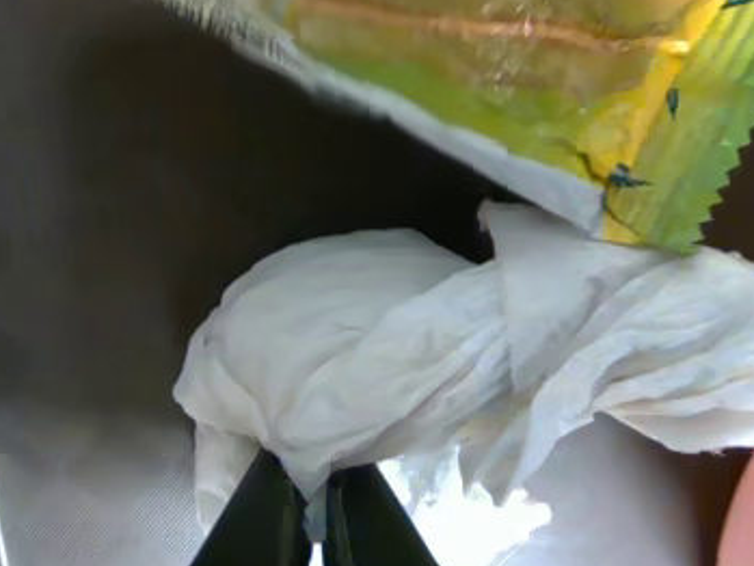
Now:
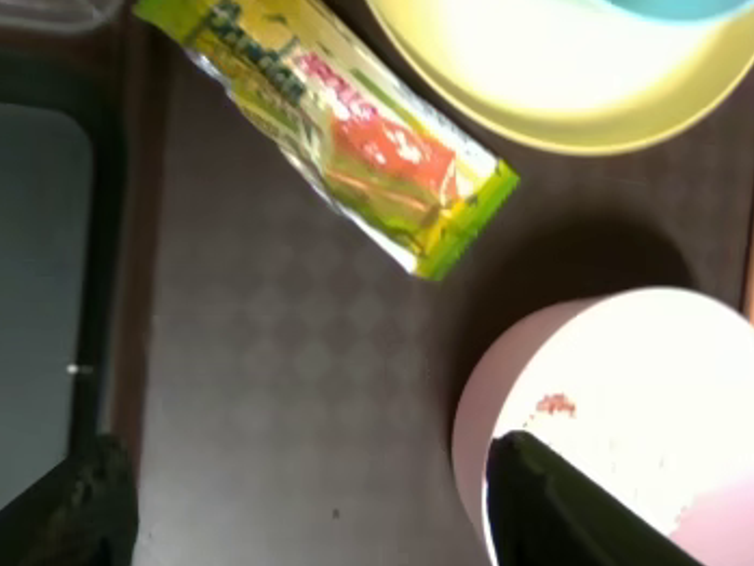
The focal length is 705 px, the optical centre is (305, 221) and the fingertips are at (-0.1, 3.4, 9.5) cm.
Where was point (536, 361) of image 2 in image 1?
out of view
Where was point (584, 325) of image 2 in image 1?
out of view
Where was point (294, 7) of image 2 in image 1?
out of view
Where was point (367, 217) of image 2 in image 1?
[424, 98]
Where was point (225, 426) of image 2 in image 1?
out of view
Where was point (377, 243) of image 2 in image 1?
[466, 164]
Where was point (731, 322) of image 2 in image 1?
out of view
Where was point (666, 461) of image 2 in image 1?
out of view
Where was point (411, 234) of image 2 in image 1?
[569, 123]
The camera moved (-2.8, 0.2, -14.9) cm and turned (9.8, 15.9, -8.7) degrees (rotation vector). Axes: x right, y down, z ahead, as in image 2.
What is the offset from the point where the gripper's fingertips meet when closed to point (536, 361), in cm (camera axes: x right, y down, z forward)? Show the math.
In image 1: out of view, so can't triangulate
Depth by eye ≈ 21.9 cm
Right of the camera = (x − centre x) × depth ÷ focal length = (536 − 305) × 21.9 ÷ 705 = 7.2 cm
Down from the camera = (y − centre y) × depth ÷ focal length = (361 − 221) × 21.9 ÷ 705 = 4.3 cm
From the fingertips = (right, down, depth) − fingertips = (7.2, 4.3, 21.9) − (-0.1, 3.4, 9.5) = (7.3, 0.9, 12.4) cm
Between the fingers? no
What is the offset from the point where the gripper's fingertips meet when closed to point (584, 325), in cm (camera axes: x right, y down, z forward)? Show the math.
In image 1: out of view, so can't triangulate
Depth by eye ≈ 24.4 cm
Right of the camera = (x − centre x) × depth ÷ focal length = (584 − 305) × 24.4 ÷ 705 = 9.7 cm
Down from the camera = (y − centre y) × depth ÷ focal length = (325 − 221) × 24.4 ÷ 705 = 3.6 cm
From the fingertips = (right, down, depth) − fingertips = (9.7, 3.6, 24.4) − (-0.1, 3.4, 9.5) = (9.8, 0.2, 14.9) cm
Between the fingers? no
